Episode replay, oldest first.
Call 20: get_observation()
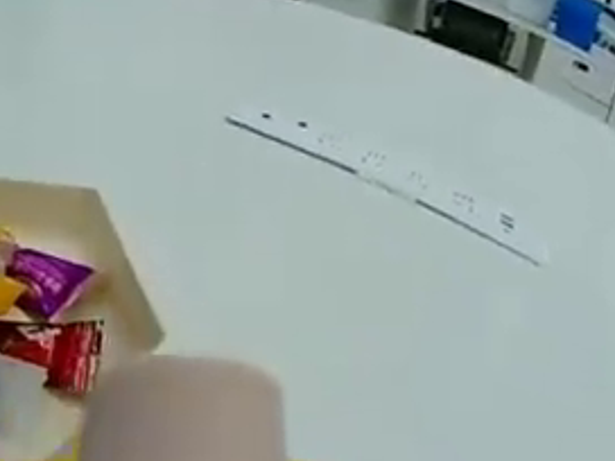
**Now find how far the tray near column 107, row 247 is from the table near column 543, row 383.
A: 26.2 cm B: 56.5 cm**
A

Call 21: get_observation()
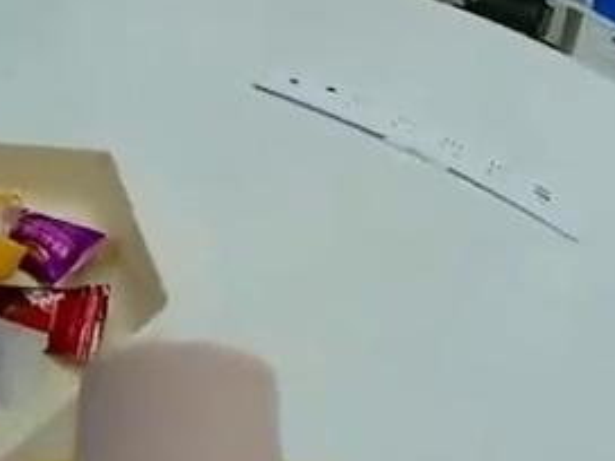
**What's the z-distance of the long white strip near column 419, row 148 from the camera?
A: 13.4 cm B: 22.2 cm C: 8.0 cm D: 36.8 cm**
D

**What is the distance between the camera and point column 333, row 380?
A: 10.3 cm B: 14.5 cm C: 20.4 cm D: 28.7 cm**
C

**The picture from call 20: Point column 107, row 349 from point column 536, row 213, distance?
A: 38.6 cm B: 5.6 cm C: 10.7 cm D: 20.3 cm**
A

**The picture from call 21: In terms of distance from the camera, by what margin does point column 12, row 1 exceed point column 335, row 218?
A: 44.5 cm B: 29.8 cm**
B

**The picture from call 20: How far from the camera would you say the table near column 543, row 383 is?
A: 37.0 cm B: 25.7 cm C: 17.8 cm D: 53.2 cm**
B

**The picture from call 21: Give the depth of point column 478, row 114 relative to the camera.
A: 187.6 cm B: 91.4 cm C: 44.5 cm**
C

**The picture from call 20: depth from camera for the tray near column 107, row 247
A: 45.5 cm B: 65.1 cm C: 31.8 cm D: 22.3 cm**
D

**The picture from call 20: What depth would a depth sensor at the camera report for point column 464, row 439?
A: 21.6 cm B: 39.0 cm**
A

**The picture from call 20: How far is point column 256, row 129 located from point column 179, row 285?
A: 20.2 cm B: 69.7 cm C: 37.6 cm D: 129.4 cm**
A

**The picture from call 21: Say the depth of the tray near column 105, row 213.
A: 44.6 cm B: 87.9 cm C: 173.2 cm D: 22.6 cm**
D

